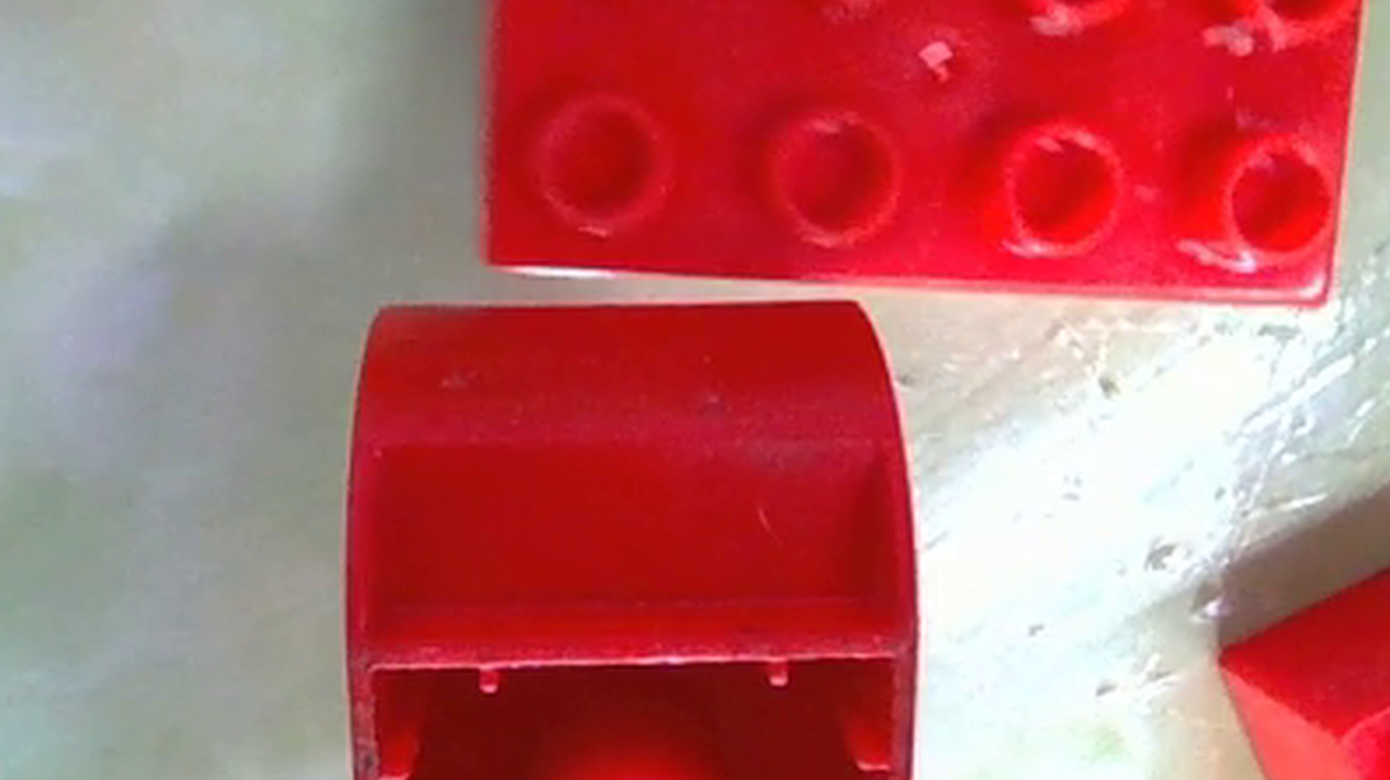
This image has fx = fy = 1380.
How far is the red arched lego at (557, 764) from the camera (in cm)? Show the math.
Physical size ≈ 3.1 cm
Edges: (356, 767), (912, 760)
Size in the image = √((912 - 356)² + (767 - 760)²) = 556 px
Distance = focal length × physical size / size in the image = 1380 × 3.1 / 556 = 7.7 cm
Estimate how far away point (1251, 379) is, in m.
0.123
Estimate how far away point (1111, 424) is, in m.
0.122
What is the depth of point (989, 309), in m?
0.120
